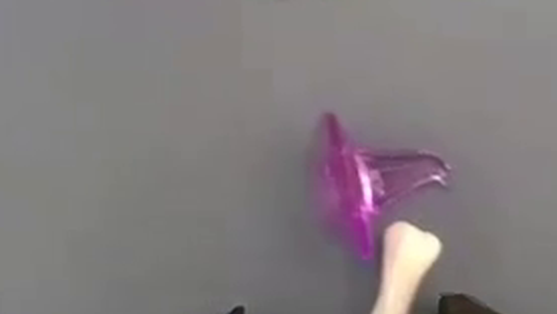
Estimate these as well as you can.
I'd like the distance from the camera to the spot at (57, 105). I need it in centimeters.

Depth: 11 cm.

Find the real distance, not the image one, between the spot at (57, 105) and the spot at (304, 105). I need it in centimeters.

Looks like 4 cm.

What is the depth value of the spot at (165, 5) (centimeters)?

Roughly 11 cm from the viewpoint.

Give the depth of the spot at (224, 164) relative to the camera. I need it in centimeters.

Roughly 11 cm.

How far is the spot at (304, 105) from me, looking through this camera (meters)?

I'd estimate 0.11 m.

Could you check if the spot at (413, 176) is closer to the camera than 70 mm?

No.

